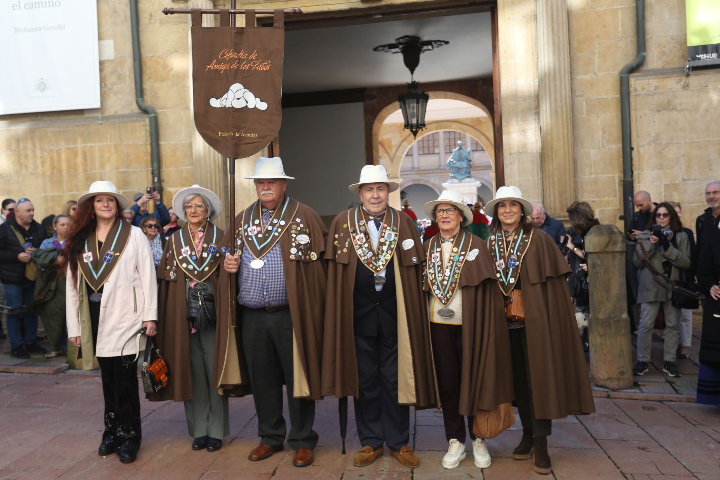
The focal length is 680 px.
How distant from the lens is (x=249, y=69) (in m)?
4.58

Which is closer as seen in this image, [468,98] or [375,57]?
[375,57]

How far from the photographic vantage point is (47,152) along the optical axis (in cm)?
930

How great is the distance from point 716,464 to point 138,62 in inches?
309

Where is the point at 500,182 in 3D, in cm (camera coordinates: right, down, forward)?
(180, -74, 880)

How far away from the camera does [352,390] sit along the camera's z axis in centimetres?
446

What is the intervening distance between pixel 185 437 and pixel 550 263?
294 cm

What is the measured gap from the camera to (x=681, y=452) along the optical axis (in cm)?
454

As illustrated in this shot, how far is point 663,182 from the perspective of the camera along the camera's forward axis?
8.06 metres

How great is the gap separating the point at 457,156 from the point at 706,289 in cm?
3342

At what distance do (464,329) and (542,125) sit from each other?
4.56 metres

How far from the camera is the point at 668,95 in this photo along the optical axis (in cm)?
802

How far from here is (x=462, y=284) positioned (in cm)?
427

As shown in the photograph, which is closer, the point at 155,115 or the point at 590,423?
the point at 590,423

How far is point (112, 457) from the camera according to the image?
4.73 metres

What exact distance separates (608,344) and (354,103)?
11.4 m

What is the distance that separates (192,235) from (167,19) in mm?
5123

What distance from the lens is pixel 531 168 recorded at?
324 inches

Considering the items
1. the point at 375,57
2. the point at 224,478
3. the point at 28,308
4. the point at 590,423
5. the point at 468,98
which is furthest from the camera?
the point at 468,98

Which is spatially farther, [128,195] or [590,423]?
[128,195]

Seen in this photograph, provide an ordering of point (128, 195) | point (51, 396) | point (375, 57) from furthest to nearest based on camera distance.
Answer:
point (375, 57) > point (128, 195) > point (51, 396)

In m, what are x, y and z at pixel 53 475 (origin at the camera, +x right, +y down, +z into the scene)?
(-1.99, 1.53, 4.44)

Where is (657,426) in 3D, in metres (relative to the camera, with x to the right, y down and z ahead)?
(2.23, 1.39, 5.11)
